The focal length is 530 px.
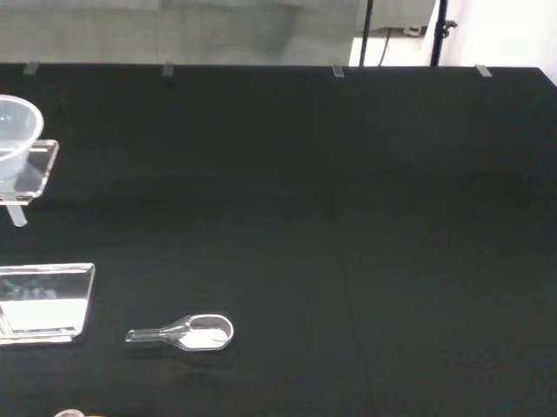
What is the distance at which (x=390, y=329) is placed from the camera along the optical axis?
574 millimetres

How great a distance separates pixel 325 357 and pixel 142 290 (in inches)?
8.41

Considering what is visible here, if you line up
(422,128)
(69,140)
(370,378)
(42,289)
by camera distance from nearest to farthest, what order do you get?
1. (370,378)
2. (42,289)
3. (69,140)
4. (422,128)

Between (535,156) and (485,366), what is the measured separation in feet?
1.36

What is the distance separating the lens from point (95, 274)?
0.60m

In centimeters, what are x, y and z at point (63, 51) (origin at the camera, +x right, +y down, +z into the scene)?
(-54.0, -39.3, 133.3)

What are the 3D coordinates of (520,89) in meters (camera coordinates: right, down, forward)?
(0.437, -0.219, 0.982)

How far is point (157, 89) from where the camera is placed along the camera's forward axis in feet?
2.97

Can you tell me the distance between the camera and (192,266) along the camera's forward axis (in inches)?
24.47

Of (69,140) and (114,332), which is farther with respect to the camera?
(69,140)

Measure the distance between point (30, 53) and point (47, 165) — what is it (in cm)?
102.9

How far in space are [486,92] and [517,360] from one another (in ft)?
1.86

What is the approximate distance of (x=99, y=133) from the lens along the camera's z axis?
80.2 centimetres

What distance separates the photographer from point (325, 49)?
142.2 centimetres

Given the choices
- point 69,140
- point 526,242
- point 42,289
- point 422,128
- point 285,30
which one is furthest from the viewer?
point 285,30

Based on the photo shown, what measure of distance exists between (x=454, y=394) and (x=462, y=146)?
438mm

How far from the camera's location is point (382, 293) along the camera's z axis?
2.004 feet

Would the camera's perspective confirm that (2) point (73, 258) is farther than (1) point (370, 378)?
Yes

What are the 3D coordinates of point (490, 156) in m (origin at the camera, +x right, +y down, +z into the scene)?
(0.321, -0.081, 0.821)

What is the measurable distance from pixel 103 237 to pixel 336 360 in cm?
31.4

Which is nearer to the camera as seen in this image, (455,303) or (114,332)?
(114,332)

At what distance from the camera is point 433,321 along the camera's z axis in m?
0.59

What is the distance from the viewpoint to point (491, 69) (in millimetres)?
1033
